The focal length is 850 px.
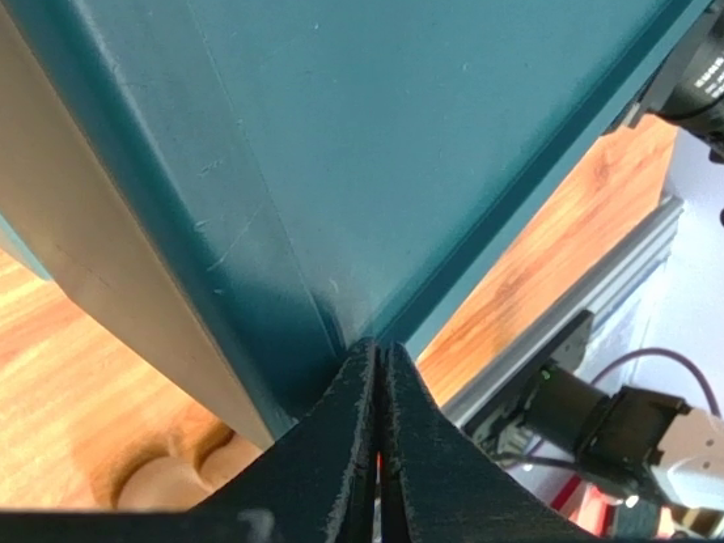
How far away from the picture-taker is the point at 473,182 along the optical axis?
160mm

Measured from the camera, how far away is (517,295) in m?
0.65

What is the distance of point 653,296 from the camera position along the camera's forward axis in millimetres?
947

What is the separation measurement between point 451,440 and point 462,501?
20mm

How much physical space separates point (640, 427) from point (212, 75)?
63.4 cm

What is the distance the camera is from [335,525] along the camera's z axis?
0.08 meters

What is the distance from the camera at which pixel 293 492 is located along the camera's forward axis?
0.277 feet

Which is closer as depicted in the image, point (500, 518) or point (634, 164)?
point (500, 518)

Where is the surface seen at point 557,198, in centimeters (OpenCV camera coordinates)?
(14.5, -5.5, 62.8)

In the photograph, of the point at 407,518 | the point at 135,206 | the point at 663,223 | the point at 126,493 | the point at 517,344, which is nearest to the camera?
the point at 407,518

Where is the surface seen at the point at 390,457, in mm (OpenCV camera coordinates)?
(3, 21, 98)

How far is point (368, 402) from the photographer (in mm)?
118

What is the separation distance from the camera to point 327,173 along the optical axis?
0.13m

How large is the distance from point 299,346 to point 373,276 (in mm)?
22

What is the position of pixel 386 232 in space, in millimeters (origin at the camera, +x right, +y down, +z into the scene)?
(4, -7, 144)

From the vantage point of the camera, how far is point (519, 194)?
6.71 inches

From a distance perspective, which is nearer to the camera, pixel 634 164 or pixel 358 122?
pixel 358 122

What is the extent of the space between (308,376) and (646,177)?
2.301ft

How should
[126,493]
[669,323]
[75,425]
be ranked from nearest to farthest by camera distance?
[75,425] < [126,493] < [669,323]

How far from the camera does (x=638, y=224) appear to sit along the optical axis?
82.5 cm

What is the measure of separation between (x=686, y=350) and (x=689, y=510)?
307mm

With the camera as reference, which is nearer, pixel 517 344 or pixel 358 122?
pixel 358 122
